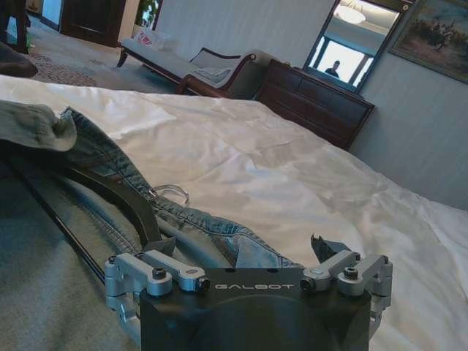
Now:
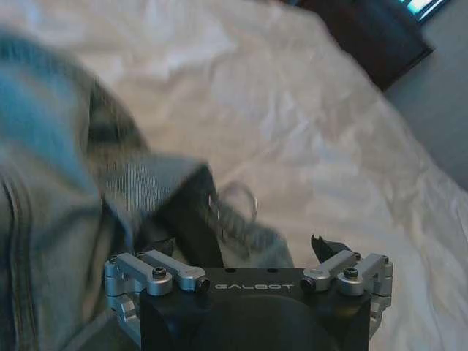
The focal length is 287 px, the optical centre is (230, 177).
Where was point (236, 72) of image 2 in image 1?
[176, 132]
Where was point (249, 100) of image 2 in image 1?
[188, 146]
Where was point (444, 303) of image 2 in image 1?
[391, 262]
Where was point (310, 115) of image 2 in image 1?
[242, 150]
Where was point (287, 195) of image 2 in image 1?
[223, 198]
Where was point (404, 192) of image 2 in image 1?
[354, 200]
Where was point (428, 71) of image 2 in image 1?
[381, 124]
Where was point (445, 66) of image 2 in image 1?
[394, 117]
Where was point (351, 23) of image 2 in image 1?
[302, 105]
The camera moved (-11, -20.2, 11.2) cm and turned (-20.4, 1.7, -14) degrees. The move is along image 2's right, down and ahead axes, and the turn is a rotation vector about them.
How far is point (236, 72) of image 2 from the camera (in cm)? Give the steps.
Match in image 1: (176, 132)
Lens distortion: small
Corrected for the turn = (176, 132) rotated by (20.4, -1.7, 14) degrees = (187, 1)
Parallax in y = 1 - 72 = -71 px
Pixels from centre = 1 - 177 = -176 px
Depth = (focal length · move down - pixels from centre · move ahead) / parallax = (287 · (-20.2) - (-176) · 11.2) / (-71) = (-5797.4 - (-1971.2)) / (-71) = -3826.2 / (-71) = 53.9 cm
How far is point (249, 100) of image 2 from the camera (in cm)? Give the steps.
Match in image 1: (188, 146)
Lens distortion: small
Corrected for the turn = (188, 146) rotated by (20.4, -1.7, 14) degrees = (197, 22)
Parallax in y = 22 - 100 = -78 px
Pixels from centre = 22 - 177 = -155 px
Depth = (focal length · move down - pixels from centre · move ahead) / parallax = (287 · (-20.2) - (-155) · 11.2) / (-78) = (-5797.4 - (-1736)) / (-78) = -4061.4 / (-78) = 52.1 cm
